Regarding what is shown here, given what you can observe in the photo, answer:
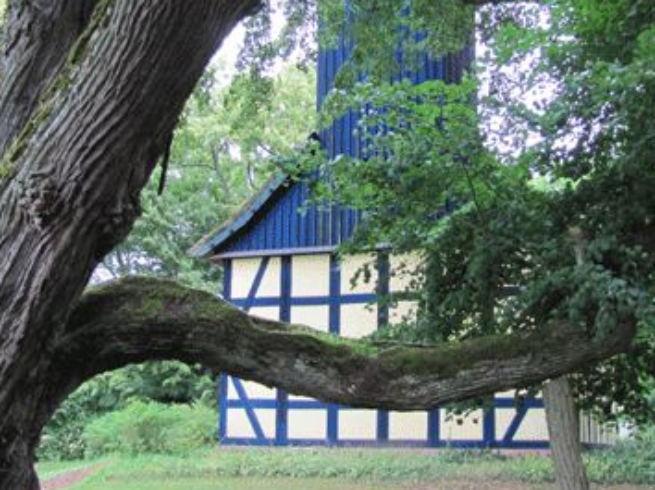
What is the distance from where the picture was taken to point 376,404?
6162 mm

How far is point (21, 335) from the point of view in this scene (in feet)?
17.6

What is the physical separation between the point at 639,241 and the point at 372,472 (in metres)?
9.48

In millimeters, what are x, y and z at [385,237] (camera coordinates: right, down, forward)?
(522, -66, 8247)

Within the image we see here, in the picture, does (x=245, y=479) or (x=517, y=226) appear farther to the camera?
(x=245, y=479)

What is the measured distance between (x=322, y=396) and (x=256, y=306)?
39.0ft

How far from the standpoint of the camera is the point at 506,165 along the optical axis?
7.79m

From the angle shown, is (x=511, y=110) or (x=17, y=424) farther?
(x=511, y=110)

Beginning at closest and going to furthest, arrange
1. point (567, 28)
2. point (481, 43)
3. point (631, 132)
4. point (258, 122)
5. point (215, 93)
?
1. point (631, 132)
2. point (567, 28)
3. point (481, 43)
4. point (258, 122)
5. point (215, 93)

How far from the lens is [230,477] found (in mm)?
15912

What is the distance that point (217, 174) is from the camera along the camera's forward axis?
3066 centimetres

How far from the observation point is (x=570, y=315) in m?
5.92

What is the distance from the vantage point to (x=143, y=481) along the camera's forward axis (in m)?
15.9

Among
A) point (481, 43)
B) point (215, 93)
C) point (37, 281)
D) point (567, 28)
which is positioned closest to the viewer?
point (37, 281)

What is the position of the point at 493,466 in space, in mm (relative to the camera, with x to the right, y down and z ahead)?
(2729, 3661, 15168)

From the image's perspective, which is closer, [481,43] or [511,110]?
[511,110]

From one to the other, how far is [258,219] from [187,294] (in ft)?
39.6

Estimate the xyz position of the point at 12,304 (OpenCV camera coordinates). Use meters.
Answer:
(-1.82, 0.34, 5.30)

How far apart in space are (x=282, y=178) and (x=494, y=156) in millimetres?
9812

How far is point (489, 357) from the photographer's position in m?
6.04

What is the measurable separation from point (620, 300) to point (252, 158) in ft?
85.0

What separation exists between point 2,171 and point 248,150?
83.9 ft

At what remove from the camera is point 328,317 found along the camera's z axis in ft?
57.0
